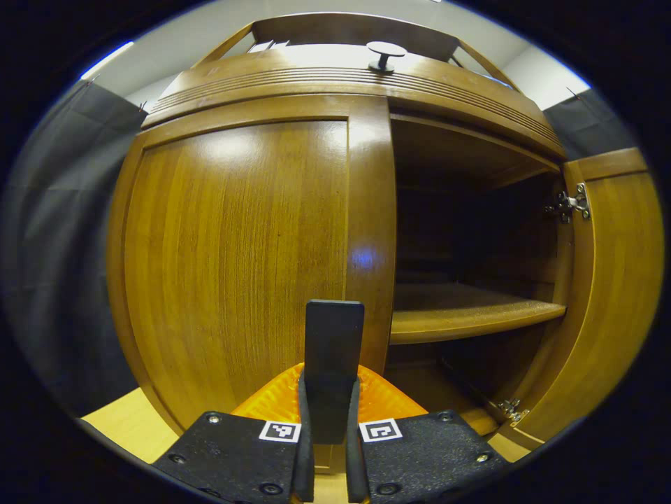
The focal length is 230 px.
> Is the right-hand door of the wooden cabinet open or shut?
Wide open
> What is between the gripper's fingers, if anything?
A flat, dark upright piece is between the fingers, and it may be a handle on the cabinet door.
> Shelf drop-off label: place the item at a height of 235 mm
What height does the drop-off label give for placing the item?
The label gives a height of 235 mm.
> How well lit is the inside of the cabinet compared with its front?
The inside is dim and shadowy, while the front is brightly lit with some glare.
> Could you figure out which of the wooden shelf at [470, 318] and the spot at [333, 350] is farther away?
the wooden shelf
